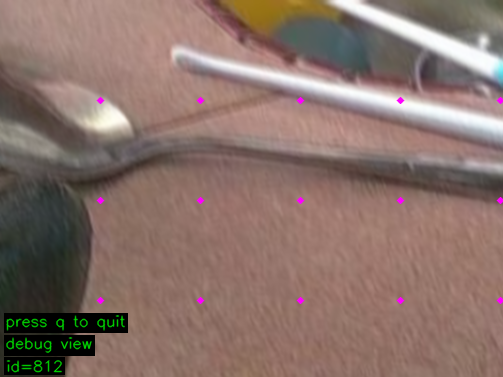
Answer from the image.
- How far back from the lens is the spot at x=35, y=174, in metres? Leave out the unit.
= 0.206
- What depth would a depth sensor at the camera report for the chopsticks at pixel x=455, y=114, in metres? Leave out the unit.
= 0.222
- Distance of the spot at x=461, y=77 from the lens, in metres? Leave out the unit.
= 0.249
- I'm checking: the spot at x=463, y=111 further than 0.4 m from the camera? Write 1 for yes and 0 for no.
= 0
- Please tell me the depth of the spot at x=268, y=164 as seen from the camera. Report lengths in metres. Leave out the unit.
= 0.213
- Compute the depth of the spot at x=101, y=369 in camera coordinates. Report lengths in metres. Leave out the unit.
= 0.159
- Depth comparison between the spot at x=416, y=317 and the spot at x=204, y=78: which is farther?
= spot at x=204, y=78
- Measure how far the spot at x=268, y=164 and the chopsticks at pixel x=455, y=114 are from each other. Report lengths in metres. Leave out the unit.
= 0.057
